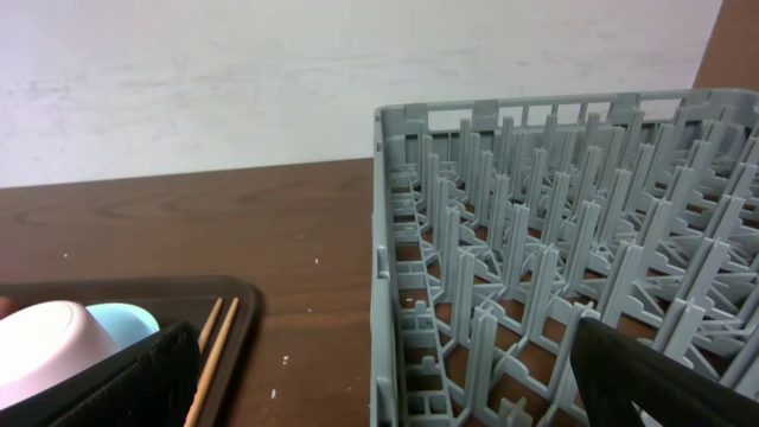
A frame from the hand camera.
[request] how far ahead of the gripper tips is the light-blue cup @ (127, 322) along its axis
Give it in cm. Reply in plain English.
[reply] Looking down the gripper's axis, the fingertips are behind the light-blue cup @ (127, 322) by 14.3 cm.
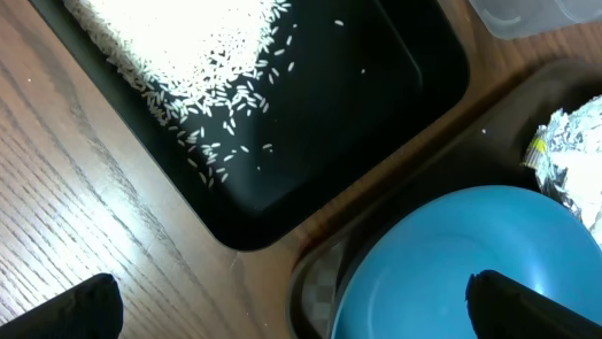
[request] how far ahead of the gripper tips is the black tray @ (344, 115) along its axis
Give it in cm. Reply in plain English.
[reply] Looking down the gripper's axis, the fingertips are behind the black tray @ (344, 115) by 17.2 cm.
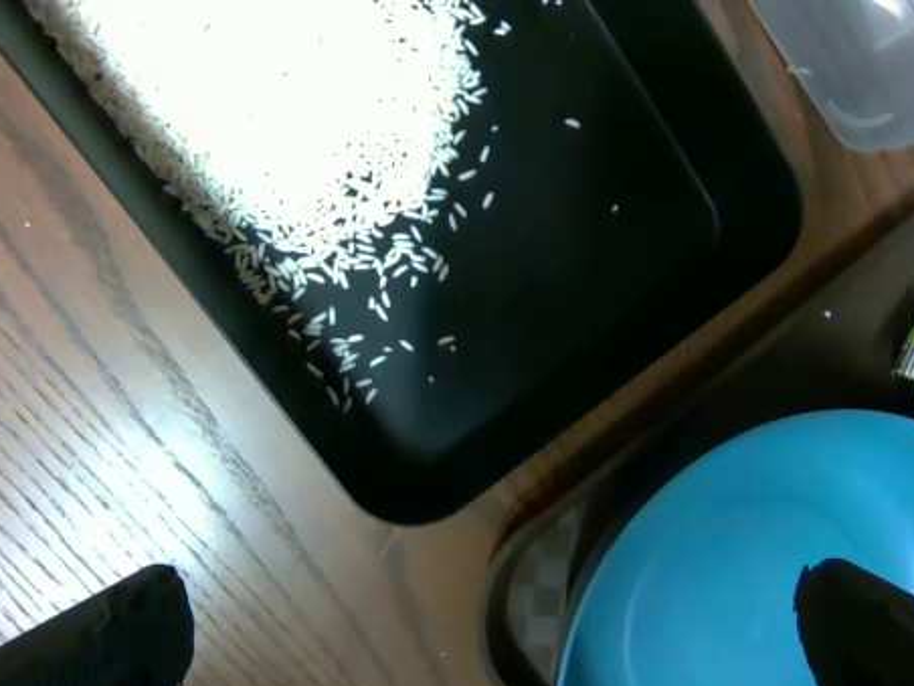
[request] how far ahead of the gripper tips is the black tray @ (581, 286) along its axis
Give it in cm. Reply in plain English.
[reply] Looking down the gripper's axis, the fingertips are behind the black tray @ (581, 286) by 17.2 cm.
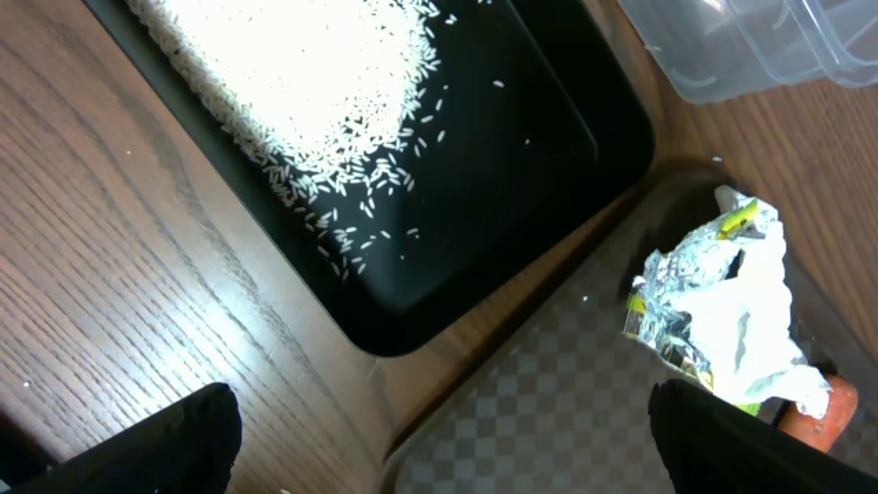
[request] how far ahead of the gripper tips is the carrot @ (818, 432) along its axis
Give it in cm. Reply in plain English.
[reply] Looking down the gripper's axis, the fingertips are behind the carrot @ (818, 432) by 12.7 cm.
